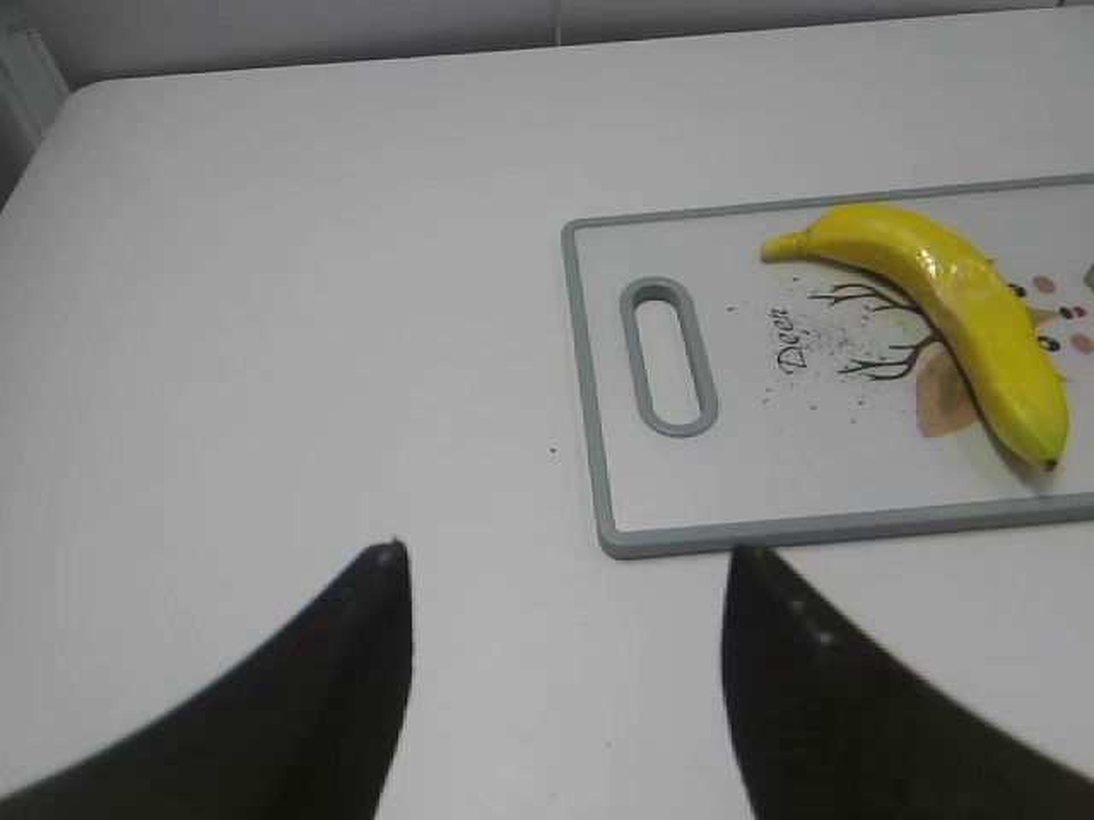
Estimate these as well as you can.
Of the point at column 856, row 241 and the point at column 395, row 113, the point at column 856, row 241 is higher.
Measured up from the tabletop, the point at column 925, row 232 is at 38 mm.
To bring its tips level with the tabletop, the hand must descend 227 mm.
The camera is 340 mm above the tabletop.
